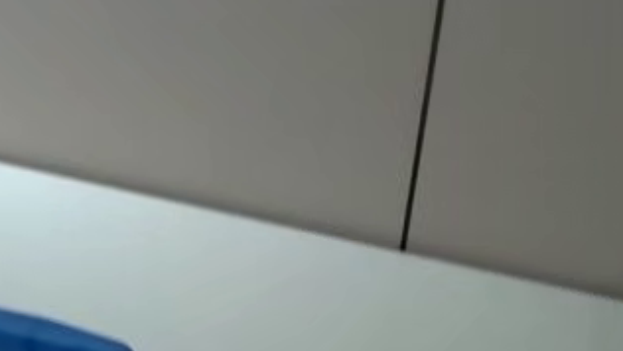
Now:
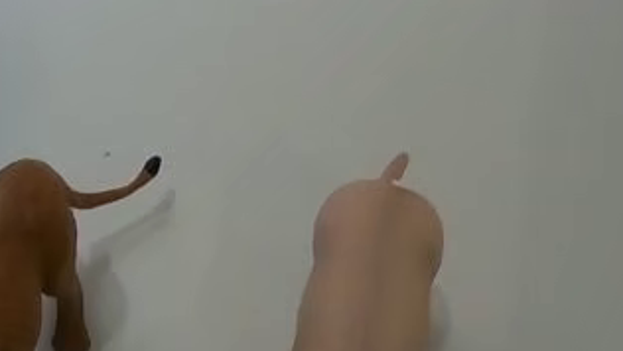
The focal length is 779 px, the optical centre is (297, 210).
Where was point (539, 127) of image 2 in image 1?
out of view
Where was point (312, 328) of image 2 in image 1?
out of view
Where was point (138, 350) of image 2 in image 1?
out of view
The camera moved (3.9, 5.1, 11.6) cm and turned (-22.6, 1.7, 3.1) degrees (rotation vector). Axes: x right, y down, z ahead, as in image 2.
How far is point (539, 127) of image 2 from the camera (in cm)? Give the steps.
Same point in image 1: out of view, so can't triangulate
Depth by eye ≈ 25.0 cm
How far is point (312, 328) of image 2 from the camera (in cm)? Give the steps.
Same point in image 1: out of view, so can't triangulate
Depth by eye ≈ 16.4 cm
